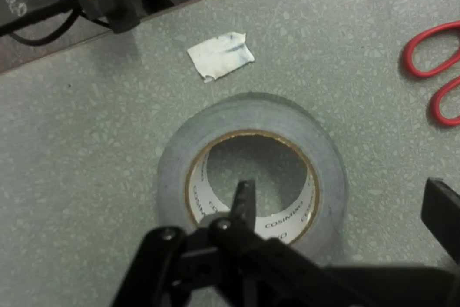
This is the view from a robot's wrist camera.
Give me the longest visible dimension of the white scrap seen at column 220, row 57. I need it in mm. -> close to 39 millimetres
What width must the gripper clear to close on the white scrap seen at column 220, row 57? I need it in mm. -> Somewhere near 26 millimetres.
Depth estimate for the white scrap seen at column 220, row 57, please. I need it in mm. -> Around 222 millimetres.
